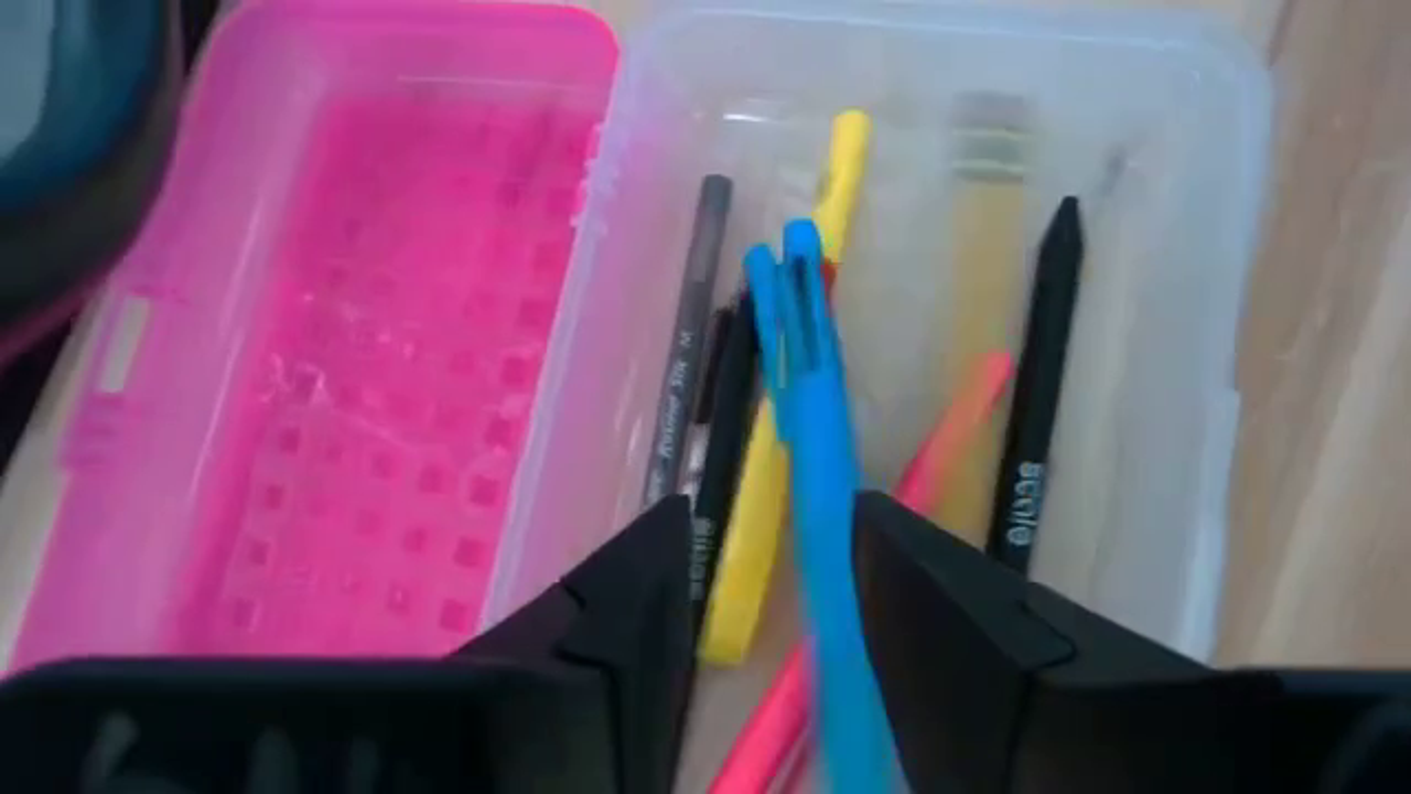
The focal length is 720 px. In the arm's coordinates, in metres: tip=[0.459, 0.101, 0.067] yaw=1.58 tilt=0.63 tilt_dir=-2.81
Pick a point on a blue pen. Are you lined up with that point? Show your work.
Blue pen: pixel (814, 420)
Where the gripper would land, going straight down: (807, 543)
Gap right in the picture ~ 0.002 m
Gap up in the picture ~ 0.027 m
Picture right, in the arm's axes = (cos(yaw), sin(yaw)) = (cos(1.58), sin(1.58)) = (-0.009, 1.000)
Picture up, in the arm's axes = (-sin(yaw), cos(yaw)) = (-1.000, -0.009)
Move = gap right * picture right + gap up * picture up = 0.002 * (-0.009, 1.000) + 0.027 * (-1.000, -0.009) = (-0.027, 0.002) m
Target = tip + move = (0.459, 0.101) + (-0.027, 0.002) = (0.432, 0.103) m
Length of the move = sqrt((-0.027)**2 + 0.002**2) = 0.027 m
Lined up (within 0.02 m)? 0.027 >= 0.02, so no
